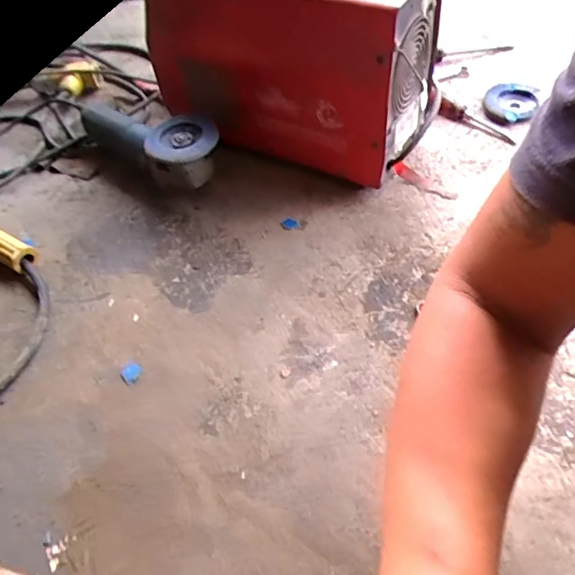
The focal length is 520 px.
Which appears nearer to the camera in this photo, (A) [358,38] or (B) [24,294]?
(A) [358,38]

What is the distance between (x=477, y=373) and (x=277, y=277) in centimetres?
36.2

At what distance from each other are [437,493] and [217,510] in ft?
0.882

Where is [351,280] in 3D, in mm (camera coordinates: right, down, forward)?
(78, -9, 630)

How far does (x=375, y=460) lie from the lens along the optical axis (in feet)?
1.638

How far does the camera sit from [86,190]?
773mm

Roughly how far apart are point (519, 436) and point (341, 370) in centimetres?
26.2

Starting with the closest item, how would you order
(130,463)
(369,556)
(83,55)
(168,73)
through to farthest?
(369,556)
(130,463)
(168,73)
(83,55)

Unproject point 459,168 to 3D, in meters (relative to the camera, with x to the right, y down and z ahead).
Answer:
(0.240, -0.167, 0.731)

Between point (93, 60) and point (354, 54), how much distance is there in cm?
60.4

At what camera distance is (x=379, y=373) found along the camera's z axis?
0.552 m

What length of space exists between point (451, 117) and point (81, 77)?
0.639 metres

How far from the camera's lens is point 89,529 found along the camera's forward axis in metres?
0.481

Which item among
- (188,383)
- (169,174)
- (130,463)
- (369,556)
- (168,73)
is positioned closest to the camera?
(369,556)

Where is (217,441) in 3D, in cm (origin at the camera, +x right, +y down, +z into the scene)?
(-7.1, 15.5, 52.4)

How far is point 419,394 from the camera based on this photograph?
0.313 metres

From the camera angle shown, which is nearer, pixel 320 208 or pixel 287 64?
pixel 287 64

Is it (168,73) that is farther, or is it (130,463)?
(168,73)

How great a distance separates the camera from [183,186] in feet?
2.316

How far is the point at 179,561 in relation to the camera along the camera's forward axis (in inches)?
18.15

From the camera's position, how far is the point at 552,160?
0.273 meters

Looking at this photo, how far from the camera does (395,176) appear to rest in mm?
704

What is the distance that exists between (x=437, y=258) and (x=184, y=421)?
13.88 inches
